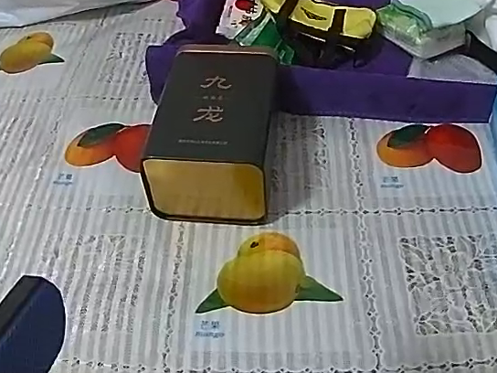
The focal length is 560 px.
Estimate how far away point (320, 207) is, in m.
0.388
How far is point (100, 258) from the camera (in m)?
0.352
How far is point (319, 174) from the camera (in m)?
0.411
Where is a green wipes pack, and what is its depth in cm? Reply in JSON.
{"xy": [430, 23], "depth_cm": 46.3}
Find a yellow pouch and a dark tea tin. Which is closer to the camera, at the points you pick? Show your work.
Yellow pouch: at (321, 23), depth ≈ 50.1 cm
Dark tea tin: at (211, 137), depth ≈ 34.7 cm
Compare the depths: 34.7 < 50.1
Answer: dark tea tin
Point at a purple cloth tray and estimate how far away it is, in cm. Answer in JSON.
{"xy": [362, 91], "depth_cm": 44.1}
